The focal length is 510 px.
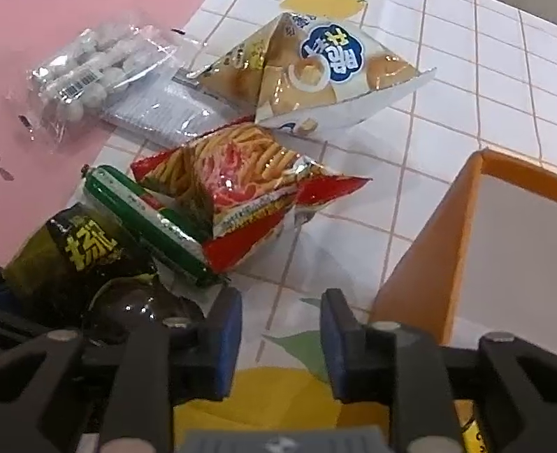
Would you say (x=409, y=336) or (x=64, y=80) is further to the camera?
(x=64, y=80)

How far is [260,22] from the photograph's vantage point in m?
0.361

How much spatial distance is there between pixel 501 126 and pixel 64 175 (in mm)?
284

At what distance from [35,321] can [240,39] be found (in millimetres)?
241

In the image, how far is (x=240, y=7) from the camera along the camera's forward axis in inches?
14.46

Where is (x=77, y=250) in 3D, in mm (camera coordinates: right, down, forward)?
(-77, 10, 192)

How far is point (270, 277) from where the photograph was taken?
0.254 m

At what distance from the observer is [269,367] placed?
231mm

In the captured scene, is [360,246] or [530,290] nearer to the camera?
[530,290]

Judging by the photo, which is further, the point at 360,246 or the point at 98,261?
the point at 360,246

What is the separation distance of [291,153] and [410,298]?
0.086 meters

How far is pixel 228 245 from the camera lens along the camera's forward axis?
21.0cm

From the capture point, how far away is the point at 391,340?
95 millimetres

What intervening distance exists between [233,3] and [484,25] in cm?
21.9

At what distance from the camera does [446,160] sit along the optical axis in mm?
312

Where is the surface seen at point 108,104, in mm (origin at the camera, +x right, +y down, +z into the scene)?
(-97, -68, 282)

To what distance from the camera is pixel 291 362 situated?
23.3 cm

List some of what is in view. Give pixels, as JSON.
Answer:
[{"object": "orange box", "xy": [428, 275]}]
